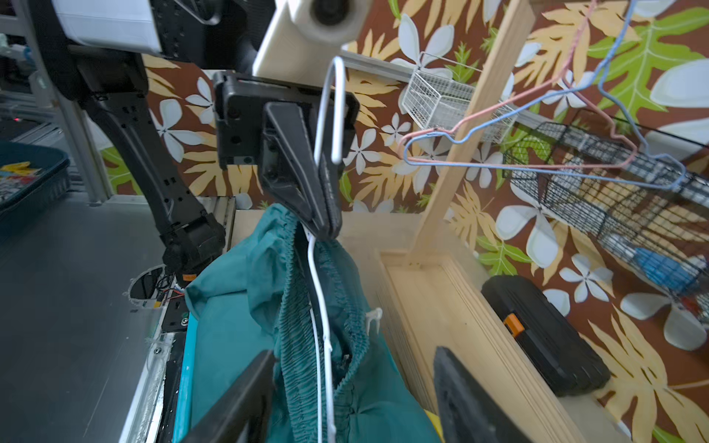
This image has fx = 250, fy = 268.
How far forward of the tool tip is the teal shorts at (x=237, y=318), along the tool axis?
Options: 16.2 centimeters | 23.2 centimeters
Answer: 16.2 centimeters
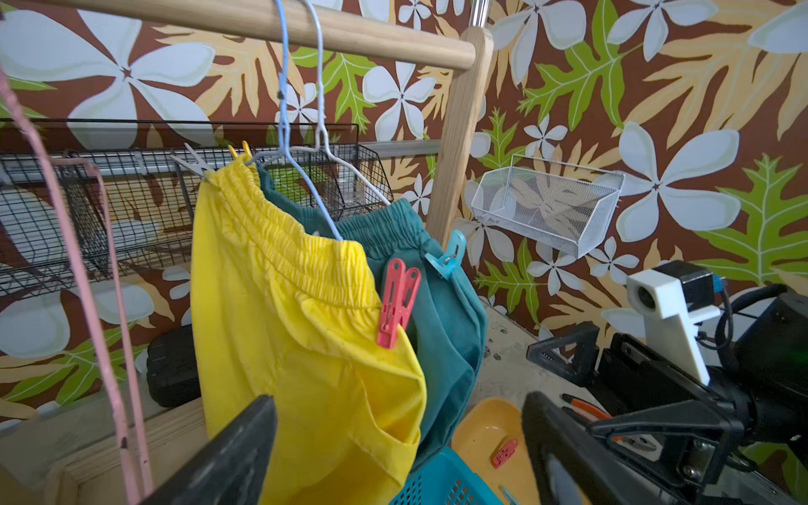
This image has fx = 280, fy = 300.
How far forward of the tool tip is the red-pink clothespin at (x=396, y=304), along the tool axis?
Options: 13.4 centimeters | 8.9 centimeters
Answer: 8.9 centimeters
